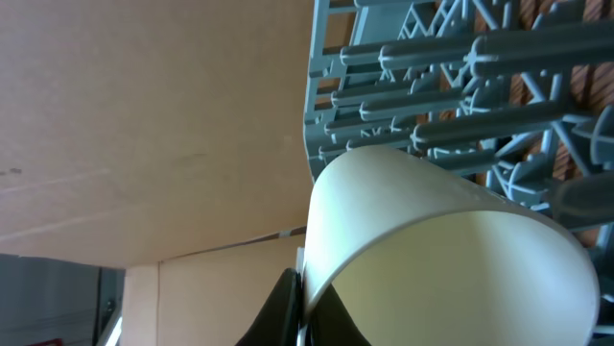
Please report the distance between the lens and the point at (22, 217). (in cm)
Approx. 58.2 centimeters
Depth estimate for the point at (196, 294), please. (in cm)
Approx. 122.0 centimeters
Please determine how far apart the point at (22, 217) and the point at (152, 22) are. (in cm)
Approx. 53.1 centimeters
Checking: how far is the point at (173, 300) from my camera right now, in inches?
Approx. 47.5 inches
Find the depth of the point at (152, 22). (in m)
Approx. 0.299 meters
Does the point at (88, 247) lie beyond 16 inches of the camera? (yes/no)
Yes
